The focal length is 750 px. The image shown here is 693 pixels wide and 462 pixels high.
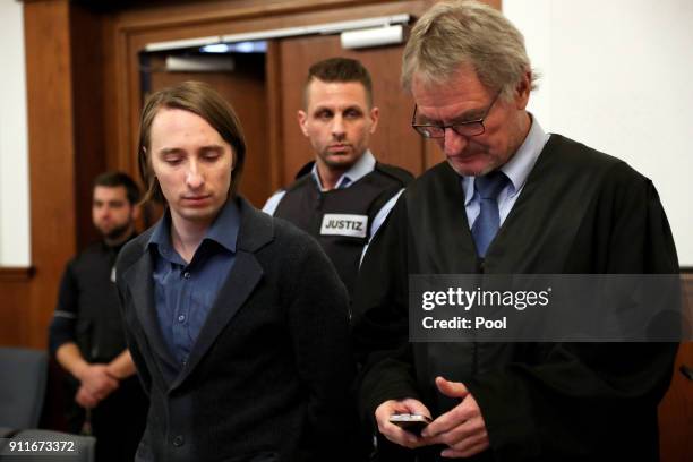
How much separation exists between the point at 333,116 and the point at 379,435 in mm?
1340

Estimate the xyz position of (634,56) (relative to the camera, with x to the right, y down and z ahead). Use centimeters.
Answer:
(113, -68, 291)

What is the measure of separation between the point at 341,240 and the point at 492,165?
41.4 inches

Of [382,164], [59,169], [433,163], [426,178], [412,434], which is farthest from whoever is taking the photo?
[59,169]

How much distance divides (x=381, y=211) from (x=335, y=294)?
2.60 feet

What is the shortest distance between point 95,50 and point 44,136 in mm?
594

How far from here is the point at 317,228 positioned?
8.36 feet

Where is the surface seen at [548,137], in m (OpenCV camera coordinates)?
(0.42, -0.19, 1.55)

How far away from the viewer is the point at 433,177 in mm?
1644

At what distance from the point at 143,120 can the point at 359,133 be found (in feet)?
3.34

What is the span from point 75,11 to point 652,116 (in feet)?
10.2

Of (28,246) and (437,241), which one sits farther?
(28,246)

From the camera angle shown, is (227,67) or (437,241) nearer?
(437,241)

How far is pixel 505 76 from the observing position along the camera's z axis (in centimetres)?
144

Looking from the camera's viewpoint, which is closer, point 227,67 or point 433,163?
point 433,163

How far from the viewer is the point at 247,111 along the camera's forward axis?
14.1ft

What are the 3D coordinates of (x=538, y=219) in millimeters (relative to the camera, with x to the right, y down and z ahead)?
(366, -23, 1419)

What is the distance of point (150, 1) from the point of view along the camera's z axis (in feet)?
13.9

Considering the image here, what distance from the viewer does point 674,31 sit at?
2.86m

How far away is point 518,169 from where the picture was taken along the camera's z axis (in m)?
1.50

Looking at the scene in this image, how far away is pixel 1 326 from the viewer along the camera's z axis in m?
4.33

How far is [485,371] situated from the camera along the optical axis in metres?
1.40

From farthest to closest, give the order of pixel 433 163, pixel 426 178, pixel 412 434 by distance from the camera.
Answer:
1. pixel 433 163
2. pixel 426 178
3. pixel 412 434
